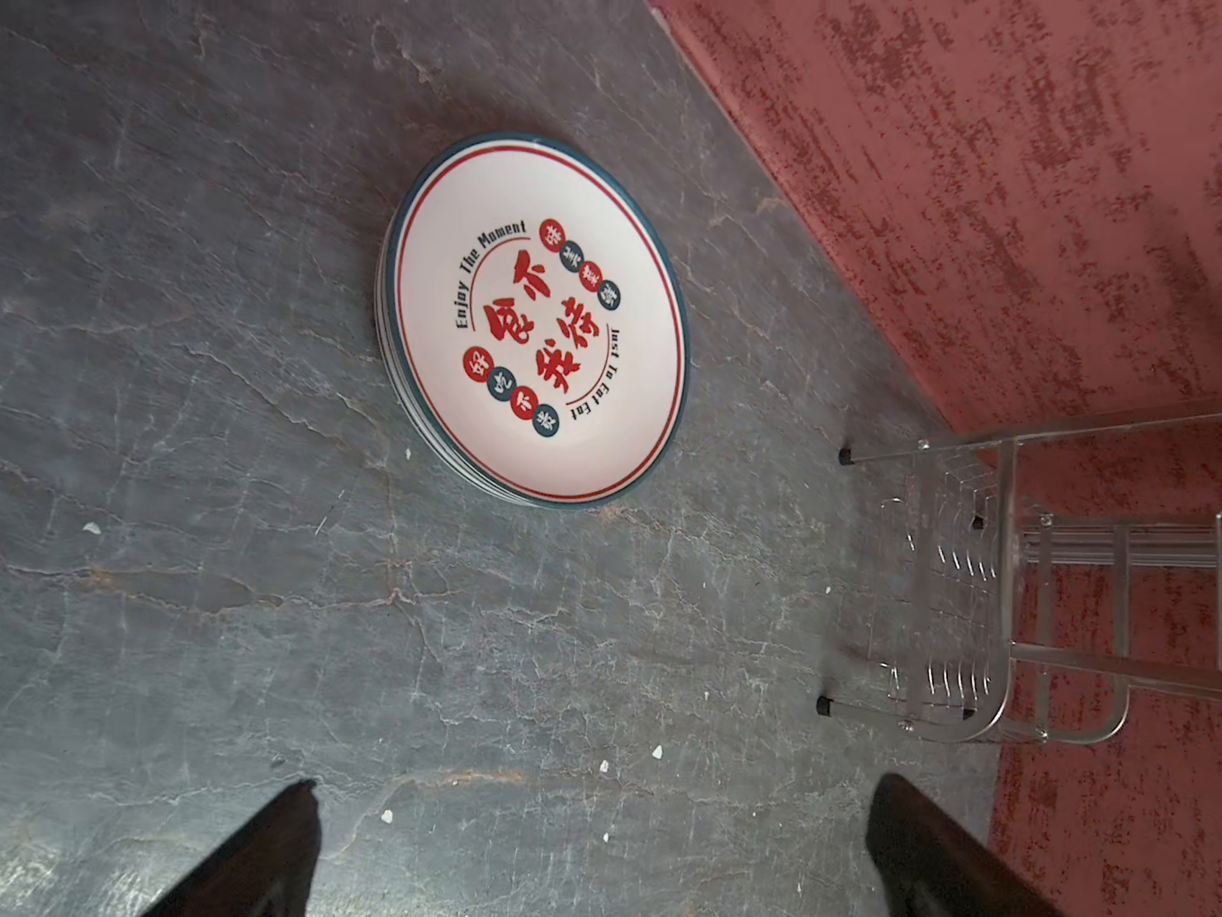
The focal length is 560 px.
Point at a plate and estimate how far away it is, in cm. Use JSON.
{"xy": [532, 328], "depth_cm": 32.8}
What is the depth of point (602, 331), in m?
0.359
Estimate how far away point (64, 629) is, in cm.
22.9
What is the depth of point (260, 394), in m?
0.273
